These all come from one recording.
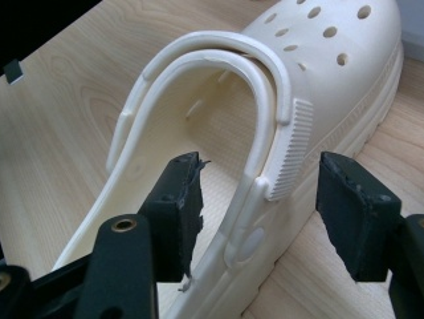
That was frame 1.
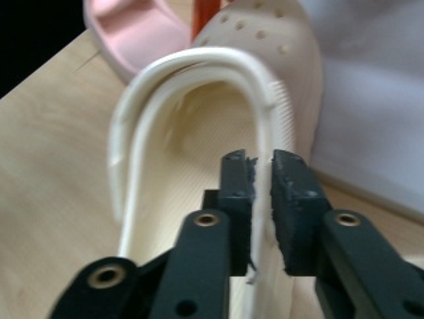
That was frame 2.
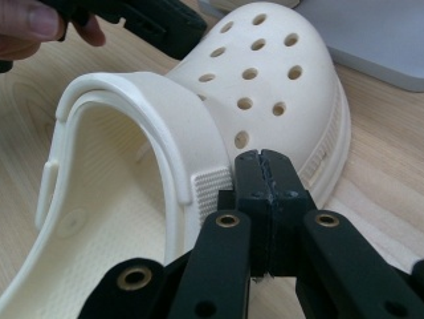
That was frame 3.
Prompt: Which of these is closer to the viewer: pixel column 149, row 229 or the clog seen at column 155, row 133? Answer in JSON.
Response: {"answer": "clog seen at column 155, row 133"}

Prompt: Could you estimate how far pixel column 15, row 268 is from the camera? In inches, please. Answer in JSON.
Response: {"answer_in": 8.0}

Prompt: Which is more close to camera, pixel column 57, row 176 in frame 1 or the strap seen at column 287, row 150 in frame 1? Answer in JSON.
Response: {"answer": "strap seen at column 287, row 150 in frame 1"}

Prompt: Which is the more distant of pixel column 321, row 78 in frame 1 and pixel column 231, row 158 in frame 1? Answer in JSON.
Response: {"answer": "pixel column 231, row 158 in frame 1"}

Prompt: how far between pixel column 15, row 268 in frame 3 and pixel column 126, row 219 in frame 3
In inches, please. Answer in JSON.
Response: {"answer_in": 3.7}

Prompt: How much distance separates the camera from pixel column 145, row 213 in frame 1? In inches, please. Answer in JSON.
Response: {"answer_in": 2.9}

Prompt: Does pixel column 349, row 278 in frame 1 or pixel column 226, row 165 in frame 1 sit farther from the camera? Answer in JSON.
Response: {"answer": "pixel column 226, row 165 in frame 1"}

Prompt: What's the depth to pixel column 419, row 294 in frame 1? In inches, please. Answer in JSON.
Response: {"answer_in": 2.2}

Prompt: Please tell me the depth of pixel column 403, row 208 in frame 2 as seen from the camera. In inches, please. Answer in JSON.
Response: {"answer_in": 6.4}

